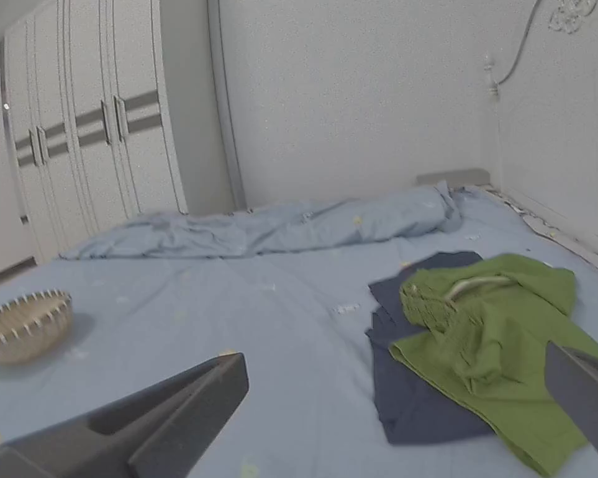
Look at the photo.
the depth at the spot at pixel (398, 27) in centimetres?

155cm

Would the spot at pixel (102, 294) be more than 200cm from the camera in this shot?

No

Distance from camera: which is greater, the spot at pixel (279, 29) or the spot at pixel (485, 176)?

The spot at pixel (279, 29)

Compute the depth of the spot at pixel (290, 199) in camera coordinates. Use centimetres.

208cm

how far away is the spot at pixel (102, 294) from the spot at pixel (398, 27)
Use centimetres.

188cm

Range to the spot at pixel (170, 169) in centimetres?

165cm

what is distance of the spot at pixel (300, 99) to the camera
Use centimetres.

185cm

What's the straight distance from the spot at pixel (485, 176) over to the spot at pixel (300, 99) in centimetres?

117cm

